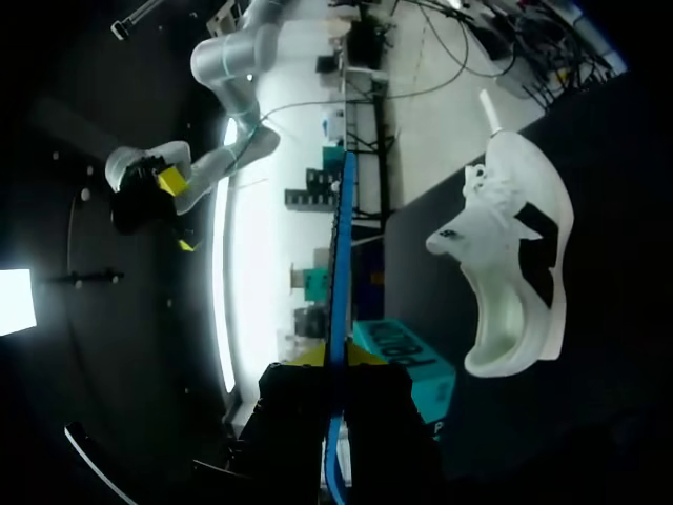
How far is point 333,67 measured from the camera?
2.990 m

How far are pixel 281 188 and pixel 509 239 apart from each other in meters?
3.265

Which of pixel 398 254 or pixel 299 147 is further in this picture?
pixel 299 147

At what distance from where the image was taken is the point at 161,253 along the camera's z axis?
2331mm

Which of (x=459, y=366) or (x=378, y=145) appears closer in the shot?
(x=459, y=366)

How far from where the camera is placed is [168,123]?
207.1cm

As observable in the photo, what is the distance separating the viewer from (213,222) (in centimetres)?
273.3

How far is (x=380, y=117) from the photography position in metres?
3.217

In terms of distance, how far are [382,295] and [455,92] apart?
2403 millimetres

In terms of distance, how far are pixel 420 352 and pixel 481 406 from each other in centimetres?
21.0

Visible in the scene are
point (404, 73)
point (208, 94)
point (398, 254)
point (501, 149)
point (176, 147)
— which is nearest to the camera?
point (501, 149)

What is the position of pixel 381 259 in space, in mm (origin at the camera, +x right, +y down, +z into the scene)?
(553, 15, 2770)

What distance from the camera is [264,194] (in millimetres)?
3097

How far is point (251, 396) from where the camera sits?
318.3 centimetres

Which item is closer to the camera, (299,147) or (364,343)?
(364,343)

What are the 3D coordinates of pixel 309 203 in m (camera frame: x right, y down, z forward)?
(-0.350, -0.690, 2.742)

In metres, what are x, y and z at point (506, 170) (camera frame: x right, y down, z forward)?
(0.187, -0.097, 0.180)

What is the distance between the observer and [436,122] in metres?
1.658

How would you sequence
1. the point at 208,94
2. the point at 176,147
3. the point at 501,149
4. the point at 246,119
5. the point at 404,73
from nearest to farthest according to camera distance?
the point at 501,149 < the point at 176,147 < the point at 246,119 < the point at 404,73 < the point at 208,94

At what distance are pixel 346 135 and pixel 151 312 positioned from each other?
11.634 ft

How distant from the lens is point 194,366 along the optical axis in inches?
107.08

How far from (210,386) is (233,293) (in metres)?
1.776

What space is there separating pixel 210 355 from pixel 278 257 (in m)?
2.013
